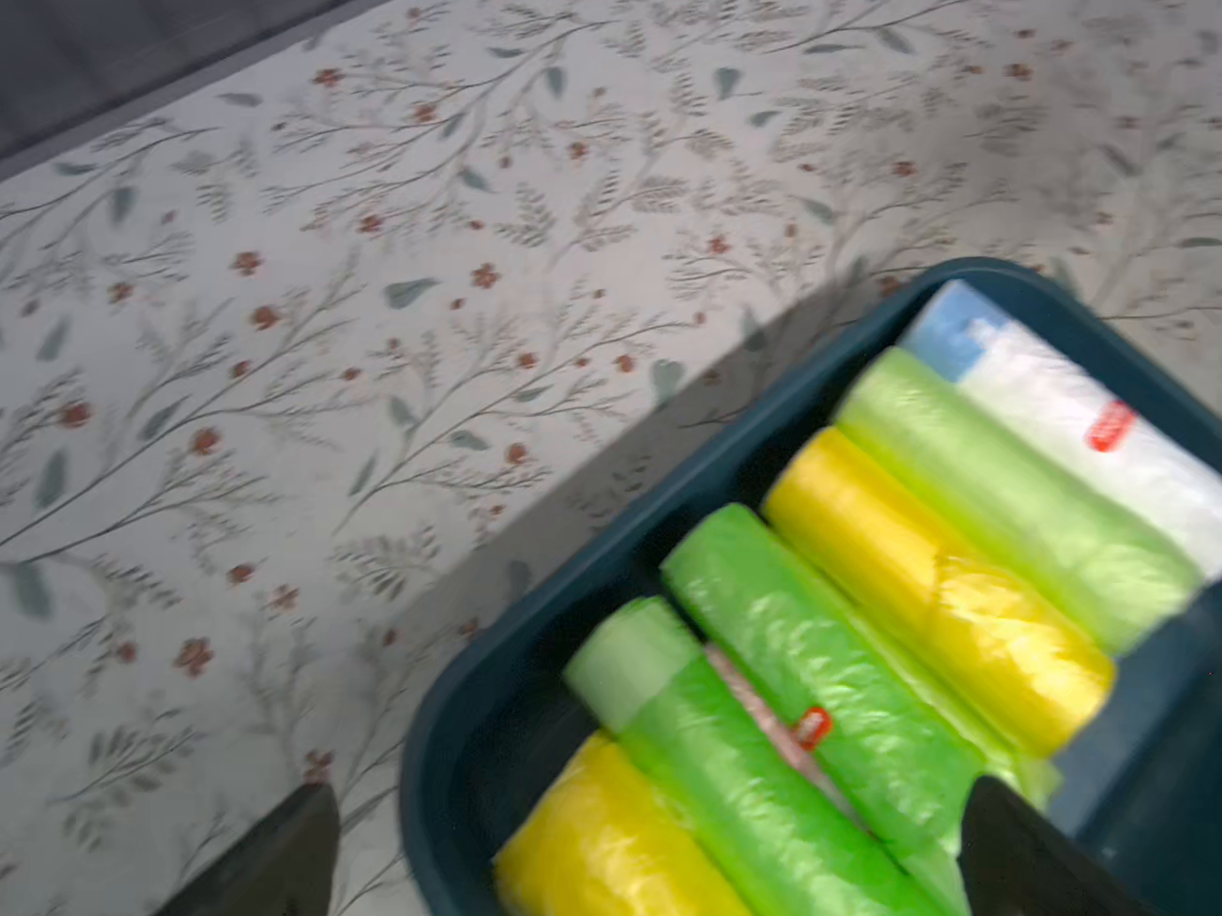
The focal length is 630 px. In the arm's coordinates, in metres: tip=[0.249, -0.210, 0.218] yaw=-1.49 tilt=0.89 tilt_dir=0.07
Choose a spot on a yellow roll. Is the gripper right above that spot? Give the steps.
Yellow roll: pixel (622, 896)
Going straight down, the gripper lands at: (640, 780)
Gap right in the picture ≈ -0.005 m
Gap up in the picture ≈ -0.030 m
Picture right, in the arm's axes = (cos(yaw), sin(yaw)) = (cos(-1.49), sin(-1.49)) = (0.081, -0.997)
Picture up, in the arm's axes = (-sin(yaw), cos(yaw)) = (0.997, 0.081)
Move = gap right * picture right + gap up * picture up = -0.005 * (0.081, -0.997) + (-0.030) * (0.997, 0.081) = (-0.030, 0.003) m
Goal = tip + move = (0.249, -0.210) + (-0.030, 0.003) = (0.219, -0.207) m
Length of the move = sqrt((-0.030)^2 + 0.003^2) = 0.030 m
Lined up (within 0.02 m)? 0.030 >= 0.02, so no
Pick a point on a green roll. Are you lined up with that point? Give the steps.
Green roll: pixel (768, 817)
Going straight down, the gripper lands at: (640, 780)
Gap right in the picture ≈ 0.040 m
Gap up in the picture ≈ -0.010 m
Picture right, in the arm's axes = (cos(yaw), sin(yaw)) = (cos(-1.49), sin(-1.49)) = (0.081, -0.997)
Picture up, in the arm's axes = (-sin(yaw), cos(yaw)) = (0.997, 0.081)
Move = gap right * picture right + gap up * picture up = 0.040 * (0.081, -0.997) + (-0.010) * (0.997, 0.081) = (-0.007, -0.041) m
Goal = tip + move = (0.249, -0.210) + (-0.007, -0.041) = (0.242, -0.251) m
Length of the move = sqrt((-0.007)^2 + (-0.041)^2) = 0.042 m
Lined up (within 0.02 m)? 0.042 >= 0.02, so no
